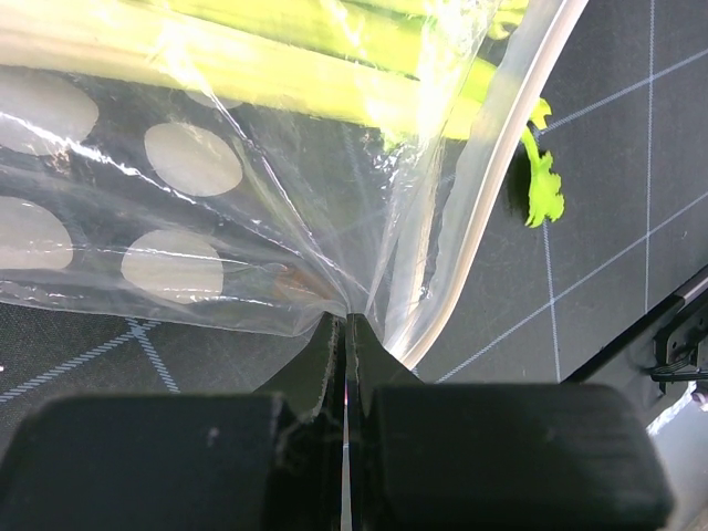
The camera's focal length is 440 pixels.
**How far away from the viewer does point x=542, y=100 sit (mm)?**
226 mm

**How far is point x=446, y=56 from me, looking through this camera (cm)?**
18.2 cm

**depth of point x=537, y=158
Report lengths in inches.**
9.0 in

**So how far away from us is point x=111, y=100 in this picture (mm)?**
142 mm

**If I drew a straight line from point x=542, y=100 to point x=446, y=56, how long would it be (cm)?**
7.4 cm

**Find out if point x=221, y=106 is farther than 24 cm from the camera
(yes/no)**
no

